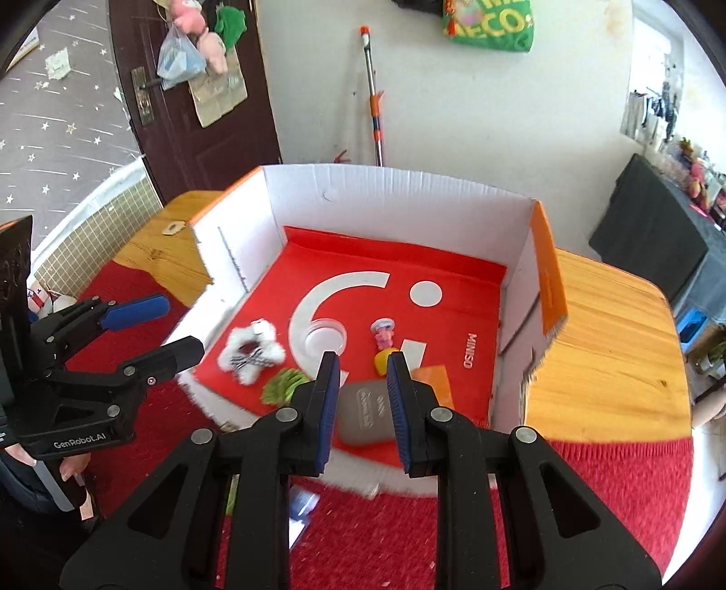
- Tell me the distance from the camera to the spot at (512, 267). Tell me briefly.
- Somewhere near 24.7 cm.
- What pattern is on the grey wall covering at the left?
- It has small stars and pale streaks scattered over it.
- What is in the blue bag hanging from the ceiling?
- The bluish bag hangs on the door, not the ceiling.
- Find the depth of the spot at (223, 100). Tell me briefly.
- 89.2 cm from the camera.
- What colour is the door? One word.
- Brown
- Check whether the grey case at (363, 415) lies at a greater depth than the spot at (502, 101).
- no
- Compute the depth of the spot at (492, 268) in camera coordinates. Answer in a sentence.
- Its depth is about 25.8 cm.
